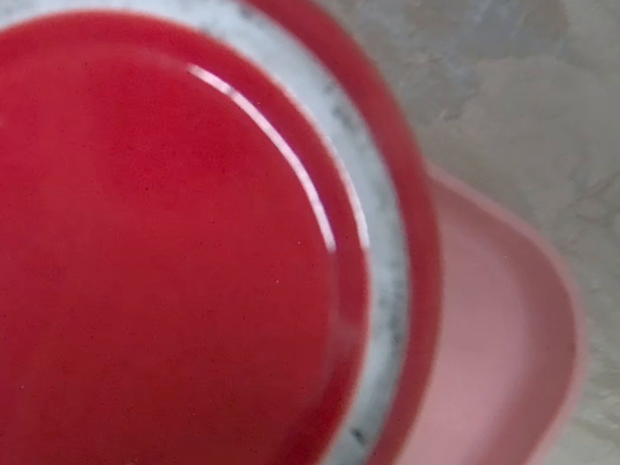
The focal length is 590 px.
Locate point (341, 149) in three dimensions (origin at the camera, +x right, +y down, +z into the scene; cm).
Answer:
(0.2, -0.8, 6.5)

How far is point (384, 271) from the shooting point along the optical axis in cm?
6.8

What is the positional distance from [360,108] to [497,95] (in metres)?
0.12

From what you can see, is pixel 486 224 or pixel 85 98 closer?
pixel 85 98

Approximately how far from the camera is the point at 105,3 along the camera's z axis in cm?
5.7

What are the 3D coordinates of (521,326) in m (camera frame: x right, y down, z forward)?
(0.049, 0.022, 0.176)

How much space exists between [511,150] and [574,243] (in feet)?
0.09

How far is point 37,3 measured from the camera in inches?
2.16

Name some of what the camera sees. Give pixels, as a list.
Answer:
- red mug (106, 270)

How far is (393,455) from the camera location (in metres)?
0.07

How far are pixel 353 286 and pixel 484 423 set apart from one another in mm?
123

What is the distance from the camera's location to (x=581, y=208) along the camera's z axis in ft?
0.60

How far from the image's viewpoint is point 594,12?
0.587 feet

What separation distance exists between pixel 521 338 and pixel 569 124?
0.172 feet

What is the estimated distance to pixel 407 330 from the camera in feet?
0.23

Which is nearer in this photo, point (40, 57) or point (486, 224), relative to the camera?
point (40, 57)

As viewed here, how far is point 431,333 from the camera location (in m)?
0.07
